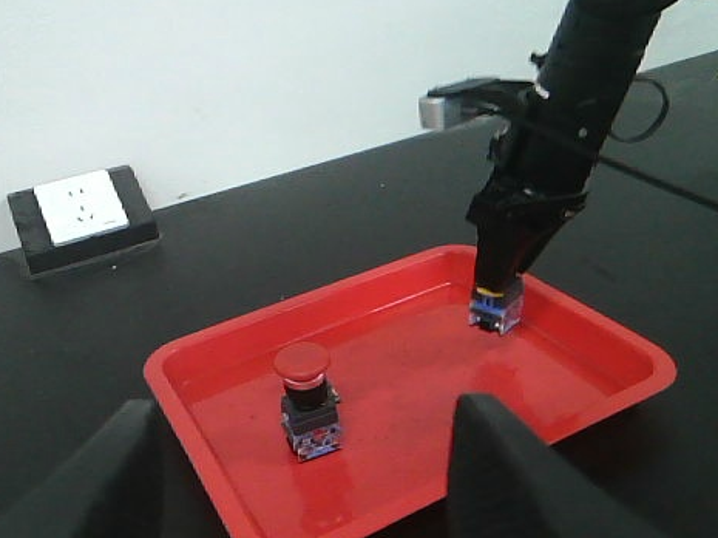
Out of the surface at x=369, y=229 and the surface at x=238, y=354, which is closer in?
The surface at x=238, y=354, by the look of it.

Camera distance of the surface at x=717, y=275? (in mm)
The surface at x=717, y=275 sits about 709 mm away.

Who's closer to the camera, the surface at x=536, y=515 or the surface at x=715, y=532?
The surface at x=536, y=515 is the nearer one.

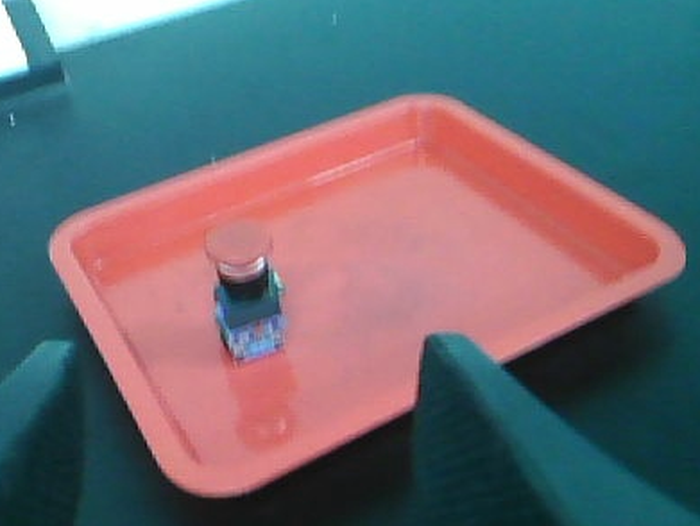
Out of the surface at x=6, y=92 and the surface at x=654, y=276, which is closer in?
The surface at x=654, y=276, by the look of it.

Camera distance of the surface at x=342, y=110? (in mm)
The surface at x=342, y=110 sits about 758 mm away.

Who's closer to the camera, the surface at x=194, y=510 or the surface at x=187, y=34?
The surface at x=194, y=510 is the nearer one.

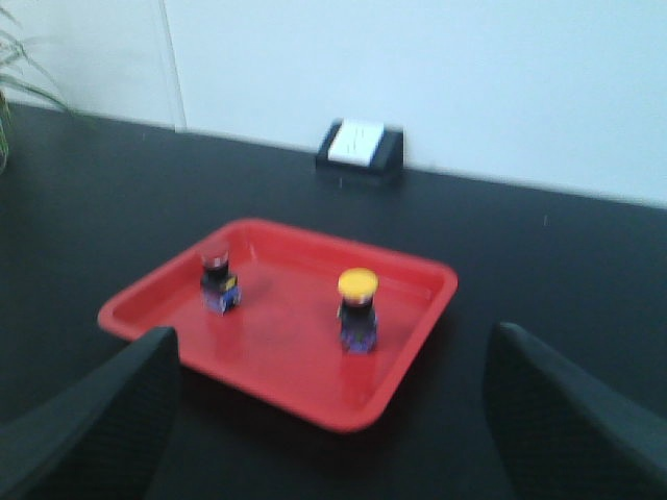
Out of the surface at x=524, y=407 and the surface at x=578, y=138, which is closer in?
The surface at x=524, y=407, by the look of it.

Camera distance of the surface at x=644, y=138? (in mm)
The surface at x=644, y=138 sits about 765 mm away.

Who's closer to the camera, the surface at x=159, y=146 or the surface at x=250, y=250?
The surface at x=250, y=250 is the nearer one.

